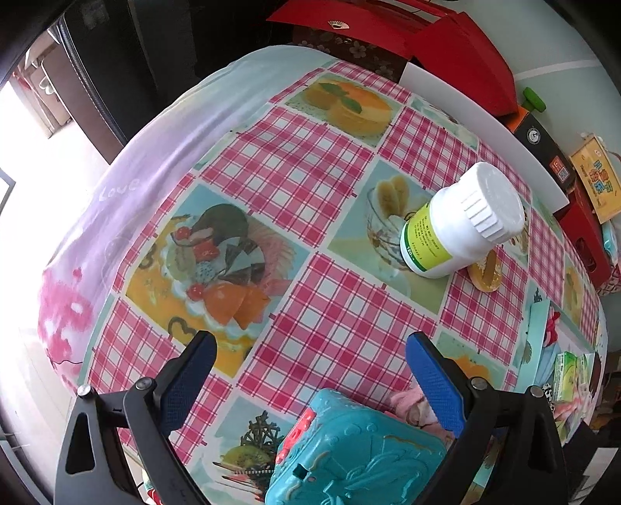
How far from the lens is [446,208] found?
12.9 centimetres

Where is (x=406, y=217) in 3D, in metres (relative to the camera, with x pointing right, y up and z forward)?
(0.091, 0.046, 0.205)

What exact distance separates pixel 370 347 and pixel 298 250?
0.305ft

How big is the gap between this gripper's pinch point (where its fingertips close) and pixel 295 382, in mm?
58

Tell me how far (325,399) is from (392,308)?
90 millimetres

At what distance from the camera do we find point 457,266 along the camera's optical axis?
0.491ft

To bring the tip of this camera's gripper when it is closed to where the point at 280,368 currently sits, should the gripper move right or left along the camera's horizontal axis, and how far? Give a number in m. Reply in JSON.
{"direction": "left", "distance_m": 0.021}

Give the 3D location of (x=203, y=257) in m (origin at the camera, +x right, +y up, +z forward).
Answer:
(-0.080, 0.007, 0.168)

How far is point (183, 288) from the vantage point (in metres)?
0.161

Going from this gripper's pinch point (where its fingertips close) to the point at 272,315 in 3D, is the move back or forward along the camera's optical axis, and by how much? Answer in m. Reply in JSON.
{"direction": "forward", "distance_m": 0.039}

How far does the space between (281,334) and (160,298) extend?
9.9 centimetres

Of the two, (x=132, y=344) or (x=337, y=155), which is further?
(x=337, y=155)

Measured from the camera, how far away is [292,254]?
182 mm

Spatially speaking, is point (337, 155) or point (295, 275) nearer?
point (295, 275)

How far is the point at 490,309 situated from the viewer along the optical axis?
7.47 inches

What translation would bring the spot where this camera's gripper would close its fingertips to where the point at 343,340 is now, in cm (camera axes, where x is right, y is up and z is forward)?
(2.6, -1.9, 4.0)

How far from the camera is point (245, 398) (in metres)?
0.152

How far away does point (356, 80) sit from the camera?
0.251 metres

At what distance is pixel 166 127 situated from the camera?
19.8 cm

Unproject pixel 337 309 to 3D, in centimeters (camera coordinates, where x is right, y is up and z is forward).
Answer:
(2.1, -3.1, 17.6)

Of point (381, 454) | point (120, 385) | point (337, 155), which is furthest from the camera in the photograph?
point (337, 155)

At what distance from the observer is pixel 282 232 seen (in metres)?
0.185

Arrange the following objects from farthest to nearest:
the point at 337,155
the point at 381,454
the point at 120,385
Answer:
the point at 337,155 > the point at 120,385 > the point at 381,454

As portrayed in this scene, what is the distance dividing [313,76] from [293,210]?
21.5cm

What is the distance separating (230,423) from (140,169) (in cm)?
24.6

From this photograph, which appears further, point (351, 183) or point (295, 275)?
point (351, 183)

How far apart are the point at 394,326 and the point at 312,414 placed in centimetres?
9.4
